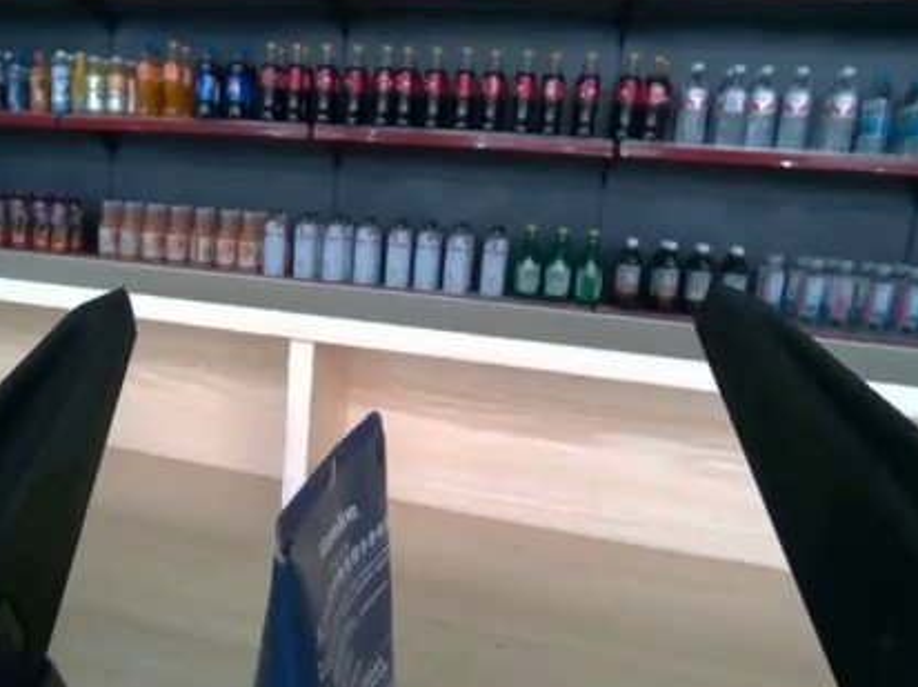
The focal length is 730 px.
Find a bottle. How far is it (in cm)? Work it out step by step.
Position in the image: (763, 105)
Opposite edges: (758, 146), (767, 65)
Size in the image = sqrt((767 - 758)^2 + (146 - 65)^2) = 81 px
Actual size ≈ 20.1 cm
Distance from the camera = focal length * actual size / size in the image = 730 * 20.1 / 81 = 181.1 cm
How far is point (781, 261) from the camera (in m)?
1.991
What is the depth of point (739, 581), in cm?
53.1
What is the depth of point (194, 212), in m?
2.285
